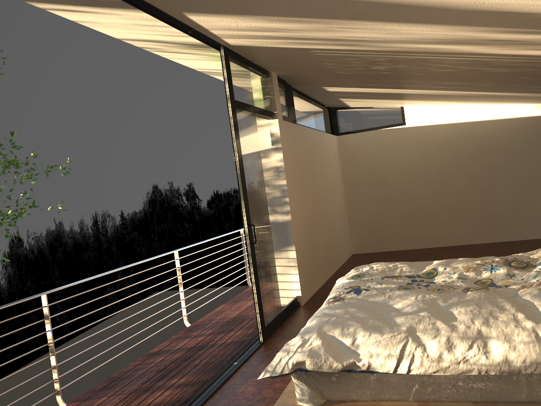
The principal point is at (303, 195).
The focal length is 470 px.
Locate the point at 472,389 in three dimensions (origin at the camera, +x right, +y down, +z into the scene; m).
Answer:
(0.71, 0.81, 1.96)

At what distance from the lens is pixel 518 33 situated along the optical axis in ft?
10.9

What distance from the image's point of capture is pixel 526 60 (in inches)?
162

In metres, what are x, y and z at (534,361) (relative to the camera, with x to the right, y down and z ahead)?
(0.92, 0.66, 1.86)

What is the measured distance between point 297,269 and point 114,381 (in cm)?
207

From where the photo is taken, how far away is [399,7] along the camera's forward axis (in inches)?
111

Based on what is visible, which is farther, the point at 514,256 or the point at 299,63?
the point at 299,63

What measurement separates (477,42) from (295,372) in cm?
281

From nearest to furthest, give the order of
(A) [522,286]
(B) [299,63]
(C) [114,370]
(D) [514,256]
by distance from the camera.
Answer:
(A) [522,286] → (D) [514,256] → (B) [299,63] → (C) [114,370]

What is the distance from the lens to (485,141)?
7089 mm

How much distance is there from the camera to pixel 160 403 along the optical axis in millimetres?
2966

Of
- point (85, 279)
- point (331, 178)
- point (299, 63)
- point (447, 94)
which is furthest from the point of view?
point (331, 178)

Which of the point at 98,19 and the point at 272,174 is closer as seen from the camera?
the point at 98,19

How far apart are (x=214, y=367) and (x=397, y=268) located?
1532 millimetres

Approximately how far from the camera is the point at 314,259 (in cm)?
554

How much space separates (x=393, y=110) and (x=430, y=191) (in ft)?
4.64

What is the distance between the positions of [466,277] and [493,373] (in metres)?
0.96

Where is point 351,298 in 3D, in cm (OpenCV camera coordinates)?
(27, 58, 265)

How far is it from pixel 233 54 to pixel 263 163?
3.32ft

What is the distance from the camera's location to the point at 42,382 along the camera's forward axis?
24.8m

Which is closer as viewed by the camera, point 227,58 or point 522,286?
point 522,286

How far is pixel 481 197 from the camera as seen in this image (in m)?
7.16

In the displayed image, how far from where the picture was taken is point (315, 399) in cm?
211
